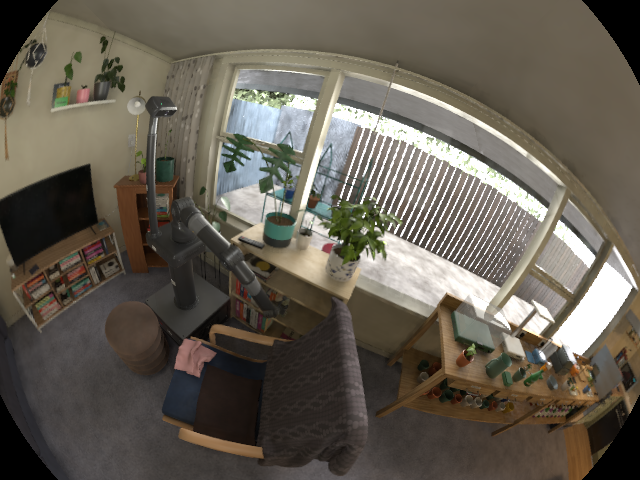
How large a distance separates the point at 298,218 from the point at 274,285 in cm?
50.1

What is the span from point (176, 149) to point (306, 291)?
1.74 m

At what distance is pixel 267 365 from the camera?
3.333 ft

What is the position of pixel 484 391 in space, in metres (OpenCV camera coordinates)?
(0.945, 0.871, 0.748)

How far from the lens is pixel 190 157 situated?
5.033 ft

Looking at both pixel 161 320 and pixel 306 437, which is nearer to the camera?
pixel 306 437

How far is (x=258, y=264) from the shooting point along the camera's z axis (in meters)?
1.38

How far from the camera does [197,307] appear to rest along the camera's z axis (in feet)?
4.22

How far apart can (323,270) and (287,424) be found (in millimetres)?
855

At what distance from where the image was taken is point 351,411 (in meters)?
0.47

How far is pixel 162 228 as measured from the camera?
1.08 metres

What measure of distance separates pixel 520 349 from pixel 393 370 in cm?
110.5

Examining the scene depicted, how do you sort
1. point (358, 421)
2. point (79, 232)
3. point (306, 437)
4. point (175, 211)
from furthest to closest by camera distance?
point (79, 232) > point (175, 211) > point (306, 437) > point (358, 421)

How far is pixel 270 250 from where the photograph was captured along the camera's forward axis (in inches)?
50.22

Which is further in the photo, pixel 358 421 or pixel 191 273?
pixel 191 273

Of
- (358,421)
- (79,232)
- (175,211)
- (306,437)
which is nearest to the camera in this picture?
(358,421)

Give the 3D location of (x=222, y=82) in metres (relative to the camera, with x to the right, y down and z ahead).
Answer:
(-0.767, -1.239, 1.242)

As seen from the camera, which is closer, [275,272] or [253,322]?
[275,272]

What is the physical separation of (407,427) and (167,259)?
2020 millimetres

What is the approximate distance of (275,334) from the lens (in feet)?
5.22

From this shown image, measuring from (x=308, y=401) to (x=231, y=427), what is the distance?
515mm

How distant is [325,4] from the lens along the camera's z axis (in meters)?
0.53

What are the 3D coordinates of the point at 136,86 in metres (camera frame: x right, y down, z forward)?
(-1.687, -1.412, 1.074)
